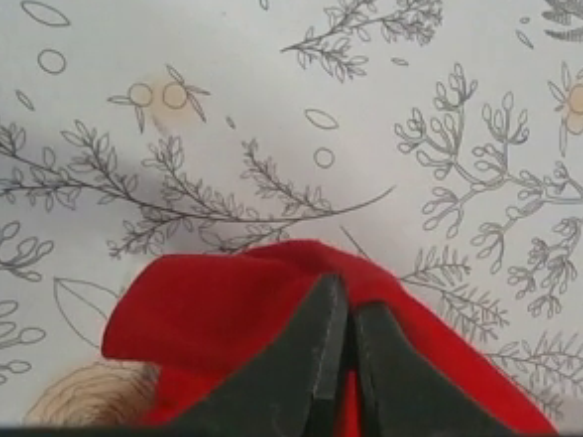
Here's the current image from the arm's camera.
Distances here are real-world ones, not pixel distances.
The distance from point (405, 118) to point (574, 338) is 114 mm.
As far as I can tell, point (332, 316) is 118 mm from the camera.
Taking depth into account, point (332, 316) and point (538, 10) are 175 mm apart.
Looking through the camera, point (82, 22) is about 195 mm away.
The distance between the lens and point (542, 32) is 254 mm.
